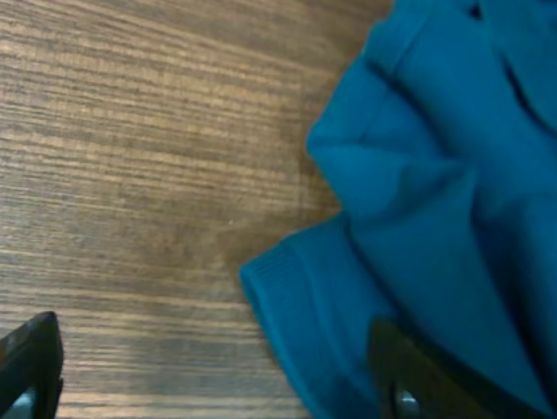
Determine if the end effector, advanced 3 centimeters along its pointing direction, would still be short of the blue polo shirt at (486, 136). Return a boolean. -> True
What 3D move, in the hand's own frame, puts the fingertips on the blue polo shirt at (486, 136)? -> Go 9.1 centimeters to the right, 2.0 centimeters up and 7.3 centimeters forward.
